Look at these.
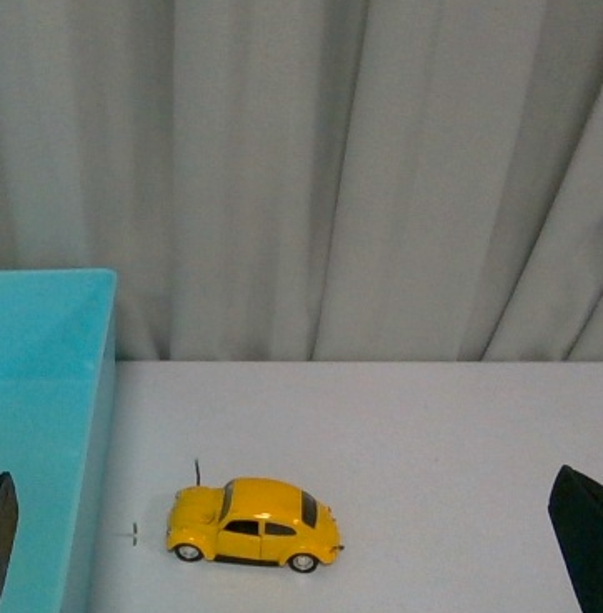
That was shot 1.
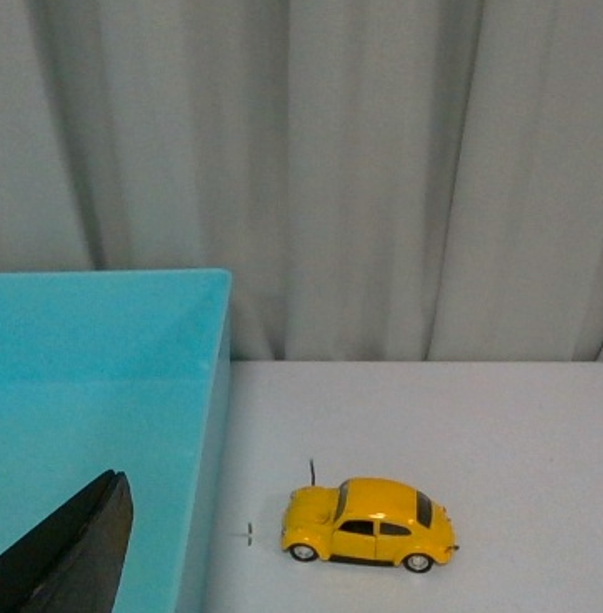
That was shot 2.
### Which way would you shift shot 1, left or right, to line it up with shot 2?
right

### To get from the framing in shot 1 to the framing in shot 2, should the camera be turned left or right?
left

